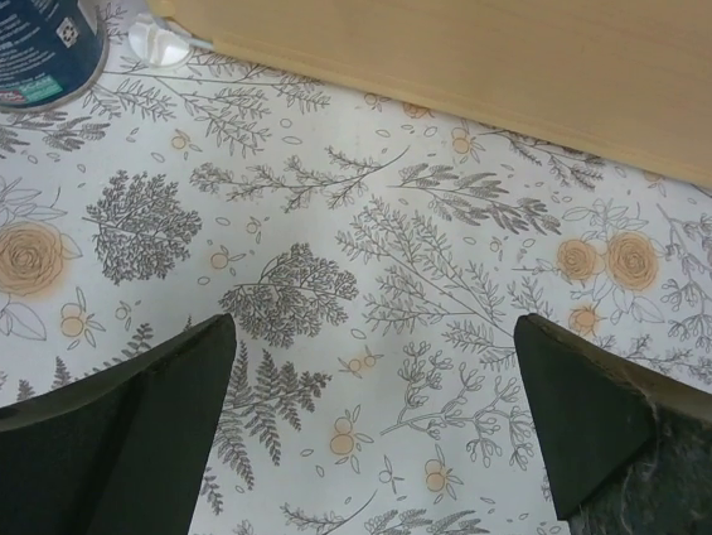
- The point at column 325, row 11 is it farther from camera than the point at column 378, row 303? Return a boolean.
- false
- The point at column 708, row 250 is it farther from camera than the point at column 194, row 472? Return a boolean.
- true
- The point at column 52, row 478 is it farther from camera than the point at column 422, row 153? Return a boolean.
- false
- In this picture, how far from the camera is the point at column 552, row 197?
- 12.3 in
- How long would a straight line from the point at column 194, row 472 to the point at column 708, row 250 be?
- 13.9 in
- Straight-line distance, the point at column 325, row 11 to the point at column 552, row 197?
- 7.1 in
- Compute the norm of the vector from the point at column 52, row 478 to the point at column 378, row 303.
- 8.7 in
